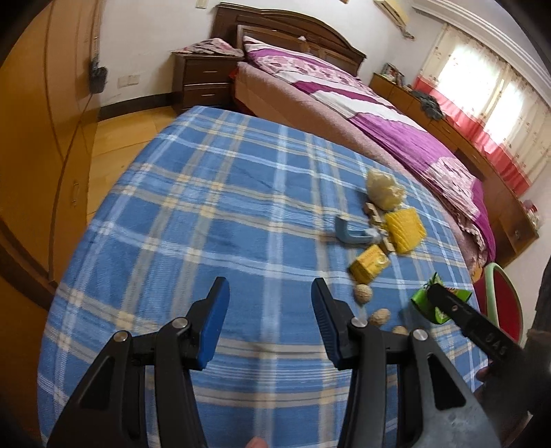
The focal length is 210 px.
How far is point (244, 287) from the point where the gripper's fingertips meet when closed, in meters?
0.037

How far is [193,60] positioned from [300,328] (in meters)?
1.593

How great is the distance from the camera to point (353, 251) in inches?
8.44

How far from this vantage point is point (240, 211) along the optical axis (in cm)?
20.4

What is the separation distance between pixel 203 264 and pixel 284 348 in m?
0.090

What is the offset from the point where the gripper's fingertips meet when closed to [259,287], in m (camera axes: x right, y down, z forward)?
(-0.011, 0.012, 0.031)

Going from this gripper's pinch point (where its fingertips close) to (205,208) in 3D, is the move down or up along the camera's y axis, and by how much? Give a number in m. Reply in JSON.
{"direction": "up", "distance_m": 0.053}

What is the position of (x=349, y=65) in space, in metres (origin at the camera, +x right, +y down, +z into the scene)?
(0.999, -2.115, 2.023)

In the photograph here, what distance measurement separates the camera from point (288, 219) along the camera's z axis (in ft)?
0.707

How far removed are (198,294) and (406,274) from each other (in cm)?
23.0

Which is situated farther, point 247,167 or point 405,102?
point 405,102

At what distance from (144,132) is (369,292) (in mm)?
1564

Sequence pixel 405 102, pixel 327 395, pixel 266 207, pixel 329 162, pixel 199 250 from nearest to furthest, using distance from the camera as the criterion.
pixel 327 395
pixel 199 250
pixel 266 207
pixel 329 162
pixel 405 102

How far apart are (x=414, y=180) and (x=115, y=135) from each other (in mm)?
1773

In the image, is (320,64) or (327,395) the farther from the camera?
(320,64)

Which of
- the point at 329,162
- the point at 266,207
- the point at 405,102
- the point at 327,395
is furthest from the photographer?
the point at 405,102

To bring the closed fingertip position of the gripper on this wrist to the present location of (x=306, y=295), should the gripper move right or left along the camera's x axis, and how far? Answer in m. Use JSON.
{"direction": "right", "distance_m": 0.028}

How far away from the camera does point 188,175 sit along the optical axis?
0.214 m

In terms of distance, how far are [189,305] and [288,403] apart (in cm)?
10.0

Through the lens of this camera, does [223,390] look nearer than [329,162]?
Yes

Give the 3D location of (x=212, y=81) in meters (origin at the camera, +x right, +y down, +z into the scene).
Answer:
(-0.441, -1.073, 1.240)

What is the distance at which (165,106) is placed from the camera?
144.1cm

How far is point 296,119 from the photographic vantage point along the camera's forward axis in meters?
1.018

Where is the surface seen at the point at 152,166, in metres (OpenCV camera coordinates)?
(-0.135, -0.069, 0.202)

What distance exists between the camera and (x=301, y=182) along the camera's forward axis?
0.857ft

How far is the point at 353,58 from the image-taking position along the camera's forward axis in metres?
1.956

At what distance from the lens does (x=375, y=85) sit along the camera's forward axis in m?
2.527
